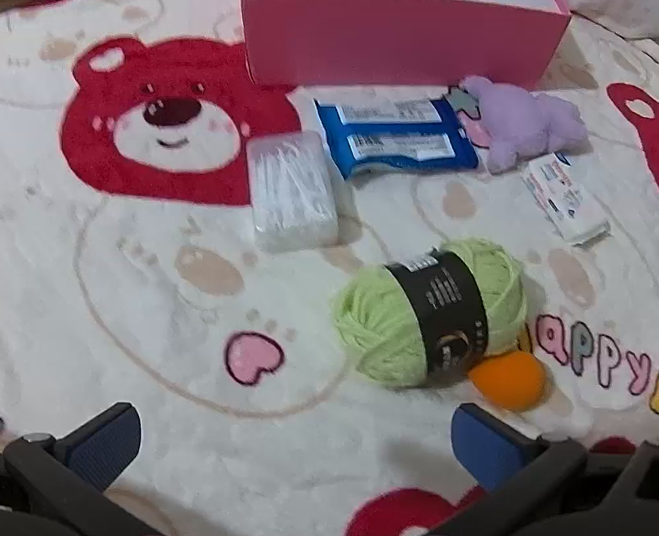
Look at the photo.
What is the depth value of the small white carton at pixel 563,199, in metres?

Around 0.366 metres.

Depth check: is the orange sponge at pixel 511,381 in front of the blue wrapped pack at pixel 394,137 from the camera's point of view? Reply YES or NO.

YES

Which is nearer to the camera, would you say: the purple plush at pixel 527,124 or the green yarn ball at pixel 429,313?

The green yarn ball, I think.

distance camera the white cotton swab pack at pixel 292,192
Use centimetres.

About 34.7 centimetres from the camera.

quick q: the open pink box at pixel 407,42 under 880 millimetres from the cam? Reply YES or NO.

YES

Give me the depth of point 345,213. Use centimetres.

Its depth is about 36.9 centimetres.

